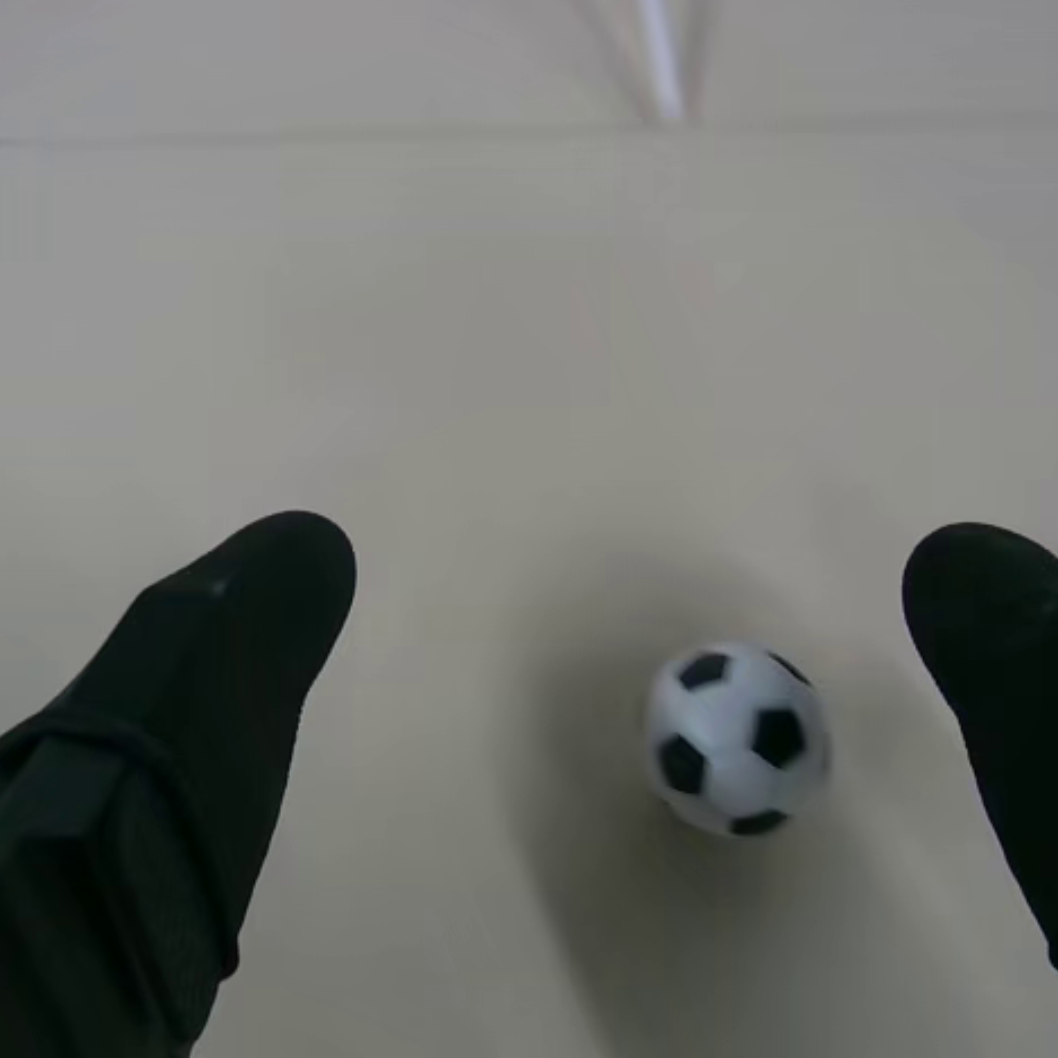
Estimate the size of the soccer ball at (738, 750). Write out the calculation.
Physical size ≈ 2.6 cm
Edge pixels: (738, 643), (738, 837)
Size in the image = 837 - 643 = 194 px
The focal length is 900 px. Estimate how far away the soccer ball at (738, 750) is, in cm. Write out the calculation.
Distance = focal length * physical size / size in the image = 900 * 2.6 / 194 = 12.1 cm
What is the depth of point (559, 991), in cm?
11.2
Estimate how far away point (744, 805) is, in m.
0.111
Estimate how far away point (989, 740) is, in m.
0.087
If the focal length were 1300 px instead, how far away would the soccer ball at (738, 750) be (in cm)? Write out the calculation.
Distance = focal length * physical size / size in the image = 1300 * 2.6 / 194 = 17.4 cm
